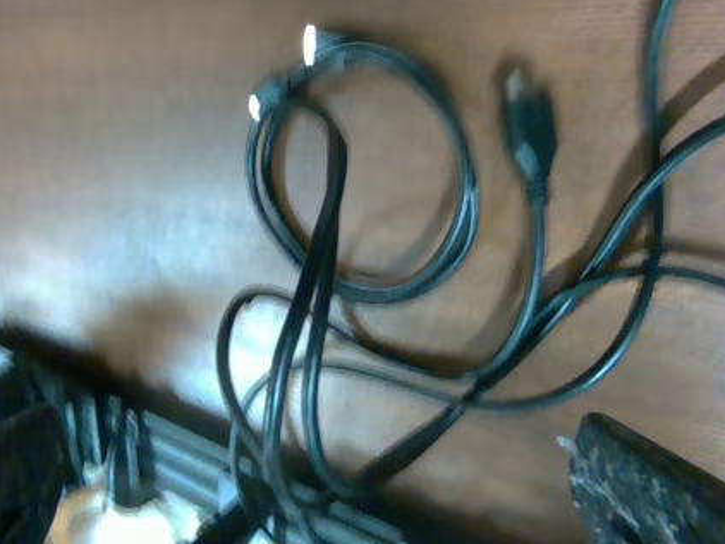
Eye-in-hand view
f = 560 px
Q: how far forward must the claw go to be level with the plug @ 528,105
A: 162 millimeters
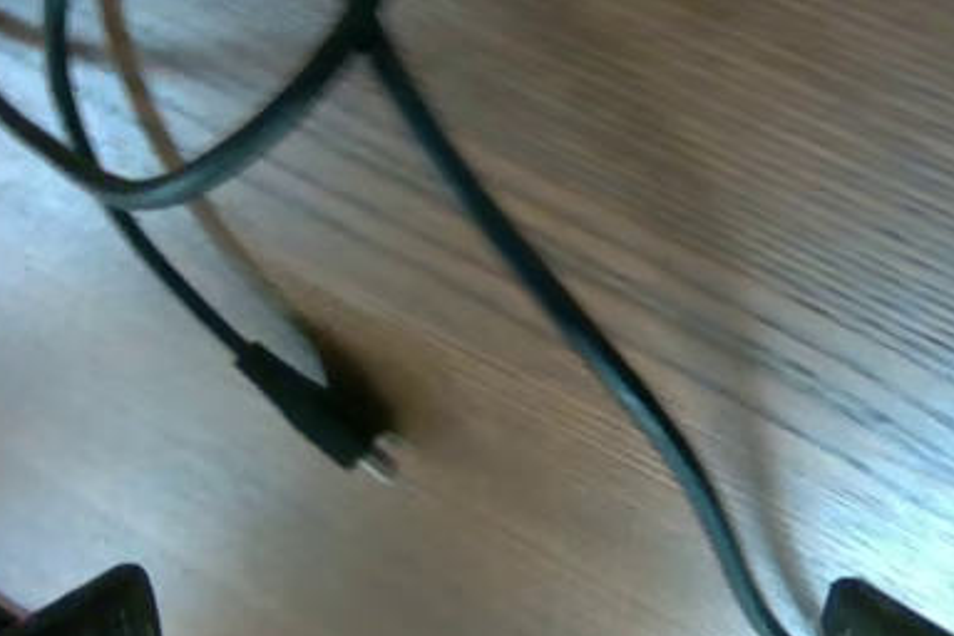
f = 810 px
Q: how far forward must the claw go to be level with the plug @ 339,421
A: 118 millimeters
